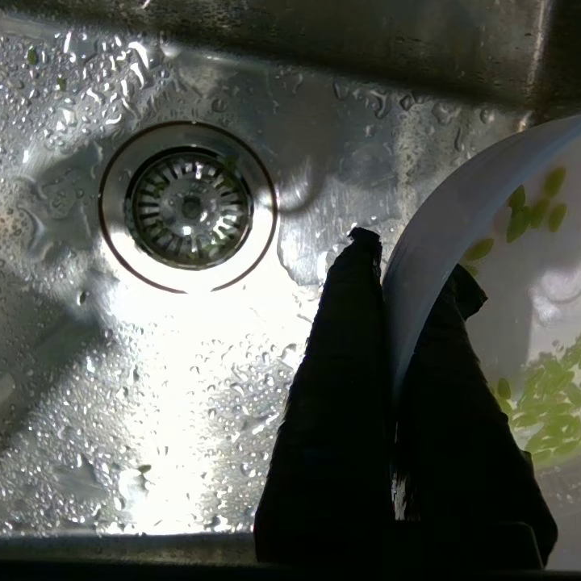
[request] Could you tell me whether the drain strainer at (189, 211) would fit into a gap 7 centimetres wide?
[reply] No.
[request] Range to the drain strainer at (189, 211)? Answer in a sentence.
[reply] The z-distance from the camera to the drain strainer at (189, 211) is 35.9 centimetres.
